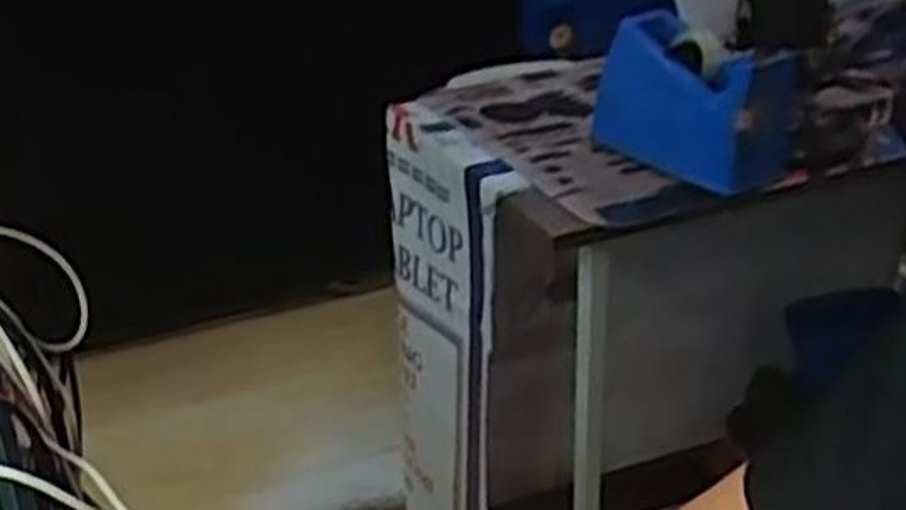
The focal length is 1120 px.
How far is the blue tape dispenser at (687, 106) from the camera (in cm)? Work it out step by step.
Edges: (601, 72), (790, 138)
Real size ~ 13.8 cm
Apparent size = sqrt((790 - 601)**2 + (138 - 72)**2) = 200 px
Depth = focal length * real size / apparent size = 1120 * 13.8 / 200 = 77.3 cm
